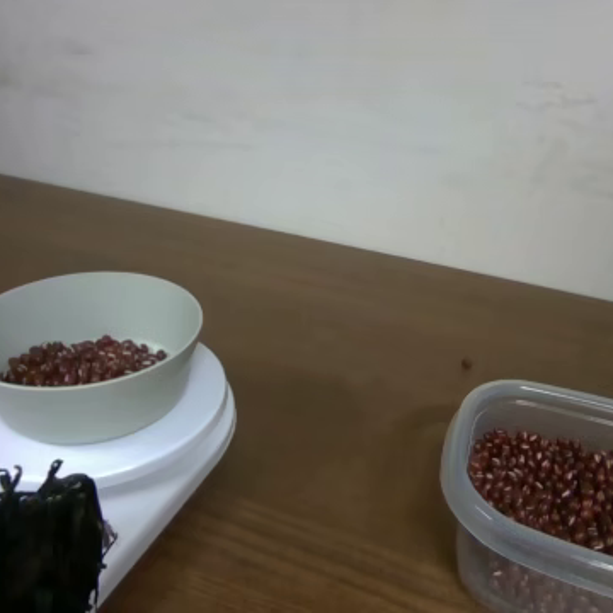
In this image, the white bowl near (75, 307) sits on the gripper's left.
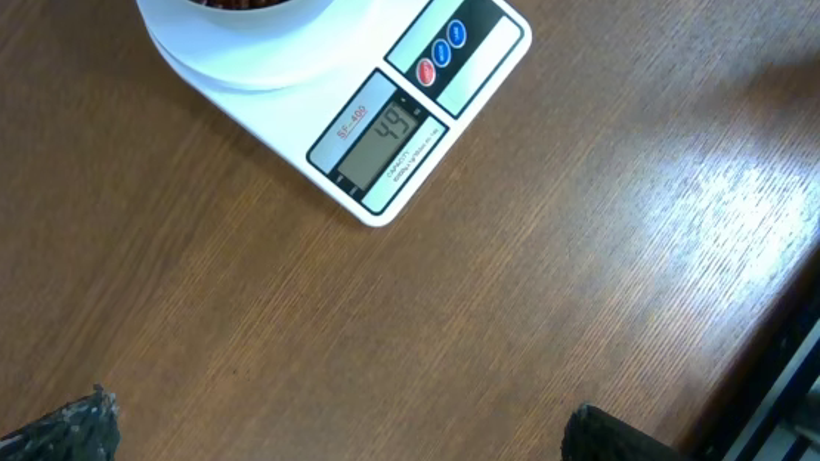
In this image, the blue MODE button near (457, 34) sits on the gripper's right.
